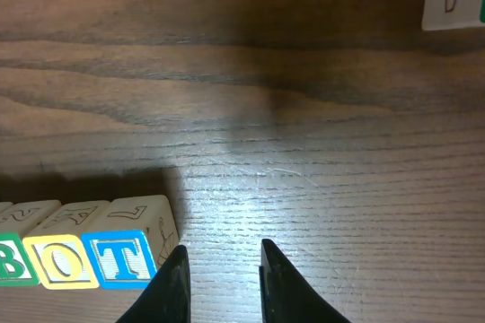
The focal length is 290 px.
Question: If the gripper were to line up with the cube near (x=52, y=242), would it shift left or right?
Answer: Left.

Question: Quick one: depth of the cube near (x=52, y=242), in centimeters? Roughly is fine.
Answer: 13 cm.

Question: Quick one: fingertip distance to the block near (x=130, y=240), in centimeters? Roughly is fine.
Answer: 4 cm.

